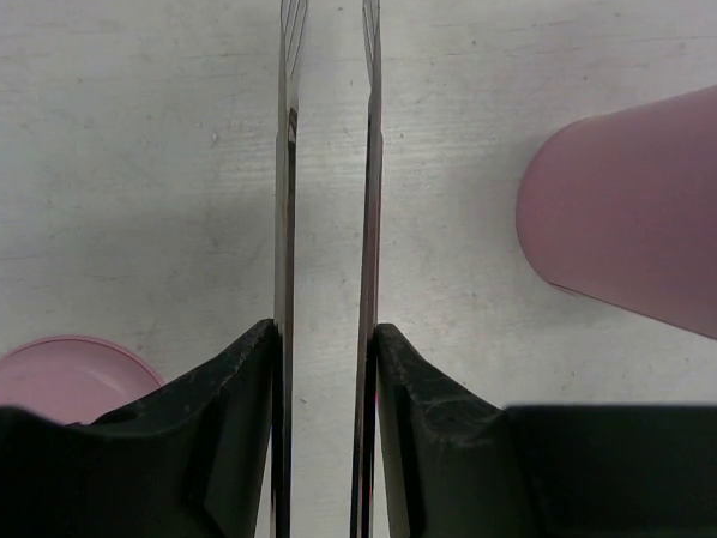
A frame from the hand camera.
Query: Ranking the surface at (139, 409) and the surface at (43, 315) by distance from the camera, which comes out farther?
A) the surface at (43, 315)
B) the surface at (139, 409)
Result: A) the surface at (43, 315)
Query: Distance of the surface at (139, 409) relative to the surface at (258, 264)?
A) 3.0 in
B) 10.7 in
C) 4.6 in
D) 7.0 in
Result: D) 7.0 in
Query: How far is the surface at (311, 374) from me, looking through this camera?
A) 10.5 in
B) 22.0 in
Result: A) 10.5 in
